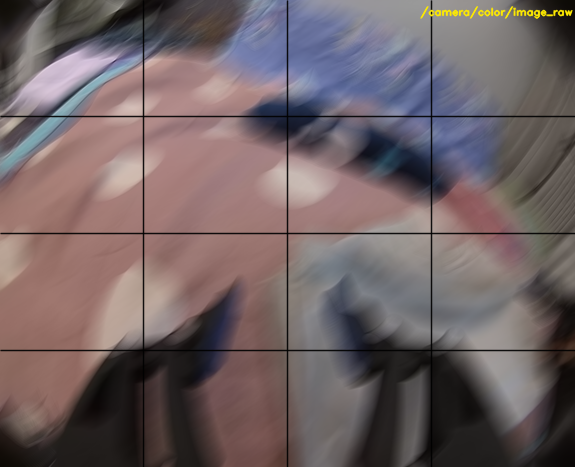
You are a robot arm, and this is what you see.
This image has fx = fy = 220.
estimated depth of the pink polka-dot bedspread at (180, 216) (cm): 16.4
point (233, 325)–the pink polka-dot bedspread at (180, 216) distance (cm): 9.8
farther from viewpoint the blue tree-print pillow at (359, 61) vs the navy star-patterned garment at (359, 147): blue tree-print pillow
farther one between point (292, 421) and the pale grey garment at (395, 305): pale grey garment at (395, 305)
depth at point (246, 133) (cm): 30.5
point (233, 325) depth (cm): 12.1
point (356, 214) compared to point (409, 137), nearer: point (356, 214)
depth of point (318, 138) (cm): 32.8
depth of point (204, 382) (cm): 6.2
